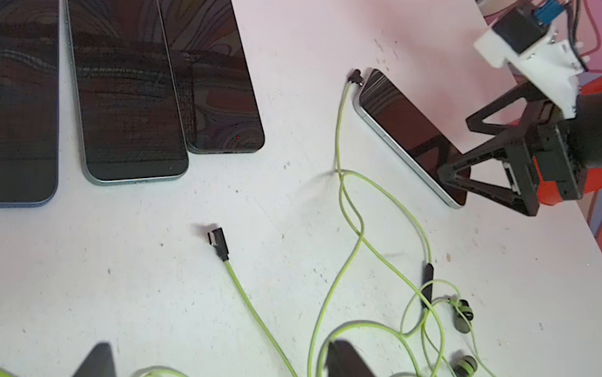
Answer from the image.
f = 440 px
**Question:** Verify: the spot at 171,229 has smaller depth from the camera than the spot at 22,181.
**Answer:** No

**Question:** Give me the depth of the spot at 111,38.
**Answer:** 0.28 m

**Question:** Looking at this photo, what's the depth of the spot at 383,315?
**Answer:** 0.37 m

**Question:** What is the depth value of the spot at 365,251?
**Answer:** 0.38 m

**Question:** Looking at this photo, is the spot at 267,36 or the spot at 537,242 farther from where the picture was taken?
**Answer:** The spot at 537,242

